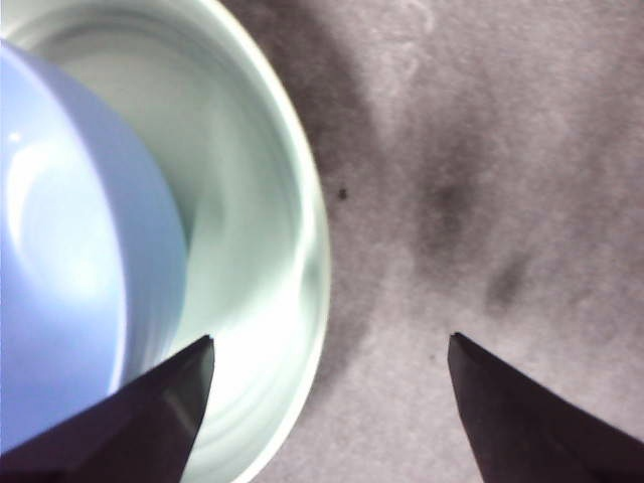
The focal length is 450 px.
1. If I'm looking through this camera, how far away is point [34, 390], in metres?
approximately 0.164m
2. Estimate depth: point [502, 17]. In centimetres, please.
approximately 12.7cm
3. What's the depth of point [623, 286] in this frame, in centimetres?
approximately 12.6cm
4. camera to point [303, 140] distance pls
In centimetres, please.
approximately 12.2cm
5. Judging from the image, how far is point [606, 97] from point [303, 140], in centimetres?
approximately 8.2cm
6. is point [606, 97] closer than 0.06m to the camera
no
